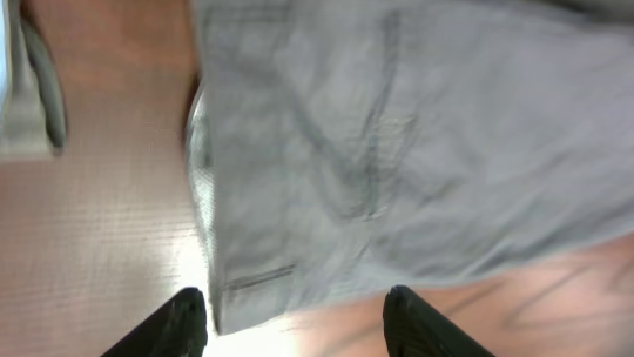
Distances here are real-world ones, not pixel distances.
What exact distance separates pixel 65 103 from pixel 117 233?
0.078 meters

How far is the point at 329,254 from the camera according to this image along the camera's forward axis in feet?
0.905

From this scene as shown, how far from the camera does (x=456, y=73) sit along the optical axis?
271 mm

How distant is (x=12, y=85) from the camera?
0.160 meters

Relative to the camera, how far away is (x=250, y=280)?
0.259 metres

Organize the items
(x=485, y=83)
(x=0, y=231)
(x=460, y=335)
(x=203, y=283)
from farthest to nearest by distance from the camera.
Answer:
(x=485, y=83), (x=203, y=283), (x=0, y=231), (x=460, y=335)

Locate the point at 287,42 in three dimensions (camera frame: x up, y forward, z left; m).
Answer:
(0.080, 0.223, 0.018)

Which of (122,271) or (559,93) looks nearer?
(122,271)

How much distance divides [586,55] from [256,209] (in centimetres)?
28.7

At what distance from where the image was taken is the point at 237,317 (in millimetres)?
264

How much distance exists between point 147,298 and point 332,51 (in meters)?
0.194

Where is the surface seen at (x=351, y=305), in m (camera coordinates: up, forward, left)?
(-0.098, 0.297, -0.026)

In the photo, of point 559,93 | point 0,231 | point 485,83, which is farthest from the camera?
point 559,93

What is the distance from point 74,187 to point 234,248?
10.0 centimetres

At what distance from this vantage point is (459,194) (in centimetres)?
30.4

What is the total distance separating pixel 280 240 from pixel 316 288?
50mm

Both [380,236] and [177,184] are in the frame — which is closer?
[177,184]

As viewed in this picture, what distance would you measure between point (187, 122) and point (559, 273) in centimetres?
36.7

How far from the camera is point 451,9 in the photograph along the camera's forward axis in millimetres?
256

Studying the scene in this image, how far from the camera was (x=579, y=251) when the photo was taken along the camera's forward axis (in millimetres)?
378

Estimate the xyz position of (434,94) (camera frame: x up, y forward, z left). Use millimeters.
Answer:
(59, 270, -82)

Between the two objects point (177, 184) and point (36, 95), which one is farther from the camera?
point (177, 184)

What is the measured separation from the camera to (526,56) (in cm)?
28.9
